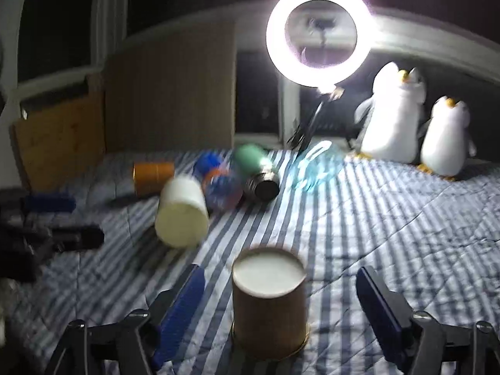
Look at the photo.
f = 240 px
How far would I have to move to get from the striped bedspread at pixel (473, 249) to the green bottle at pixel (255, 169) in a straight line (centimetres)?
39.4
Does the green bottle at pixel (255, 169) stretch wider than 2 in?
yes
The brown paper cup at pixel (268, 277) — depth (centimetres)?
16.5
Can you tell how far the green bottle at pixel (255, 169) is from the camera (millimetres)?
402
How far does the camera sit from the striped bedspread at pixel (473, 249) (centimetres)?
27.8
